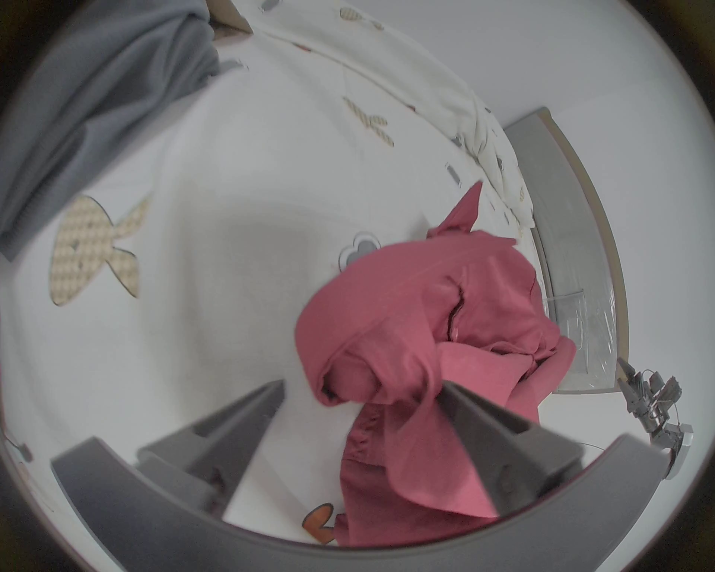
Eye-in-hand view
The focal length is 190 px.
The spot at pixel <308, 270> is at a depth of 10.5 centimeters.
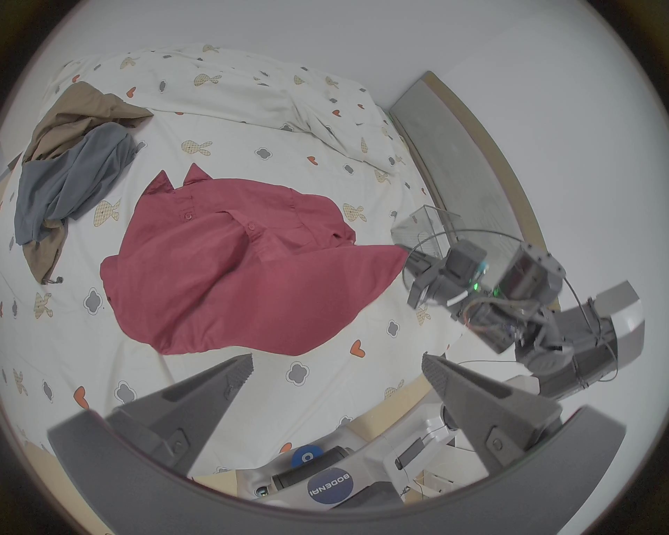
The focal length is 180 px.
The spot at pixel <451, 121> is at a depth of 68.1 centimeters.
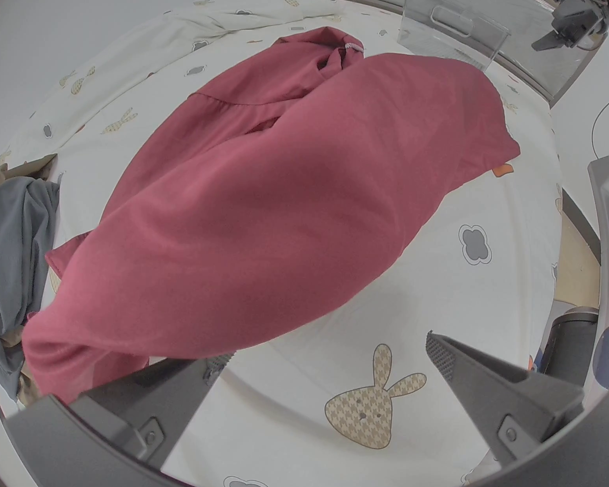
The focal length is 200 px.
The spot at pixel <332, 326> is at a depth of 15.3 centimeters.
